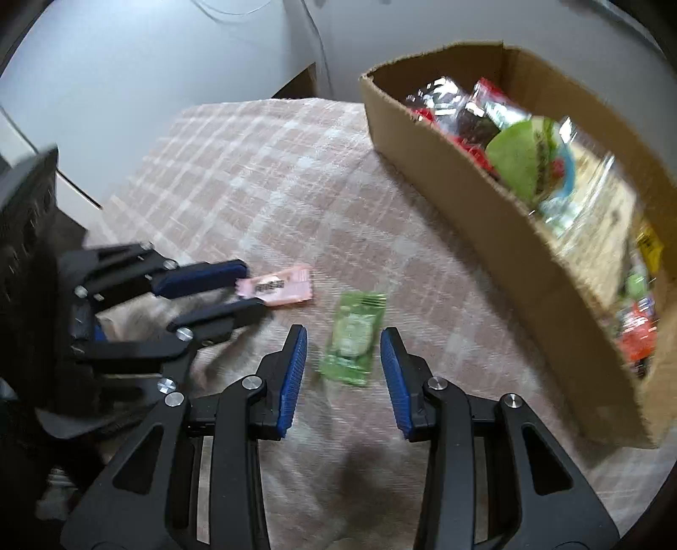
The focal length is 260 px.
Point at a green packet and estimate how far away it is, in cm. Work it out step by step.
Pixel: (354, 334)
Edge pixels: (341, 382), (363, 291)
Size in the image = √((363 − 341)² + (382 − 291)²) = 94 px
Actual size ≈ 4.9 cm
Depth = focal length × actual size / size in the image = 260 × 4.9 / 94 = 13.6 cm
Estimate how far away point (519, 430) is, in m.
0.050
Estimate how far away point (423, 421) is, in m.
0.064
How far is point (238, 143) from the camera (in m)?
0.223
